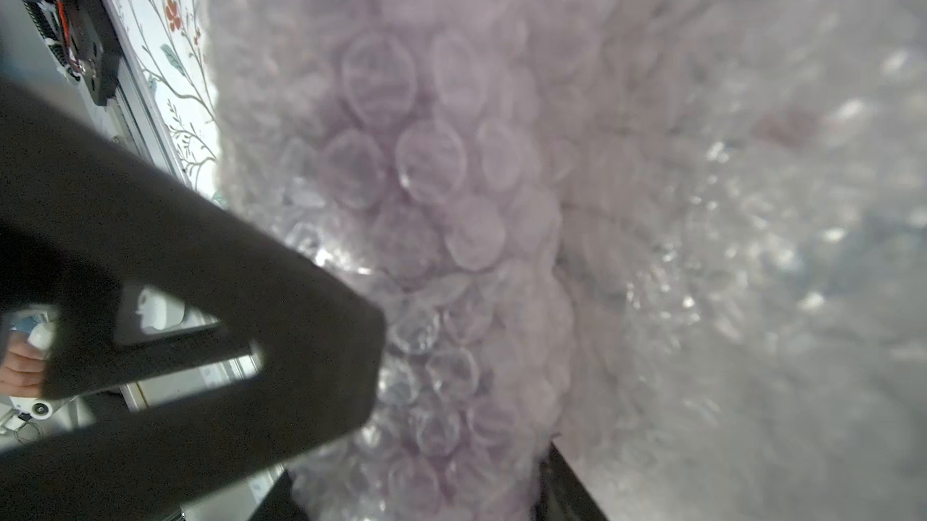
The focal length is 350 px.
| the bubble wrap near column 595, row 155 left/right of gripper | right |
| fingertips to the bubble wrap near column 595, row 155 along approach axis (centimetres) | 2.0 |
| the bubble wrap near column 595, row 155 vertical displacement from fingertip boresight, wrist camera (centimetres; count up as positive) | +7.1 |
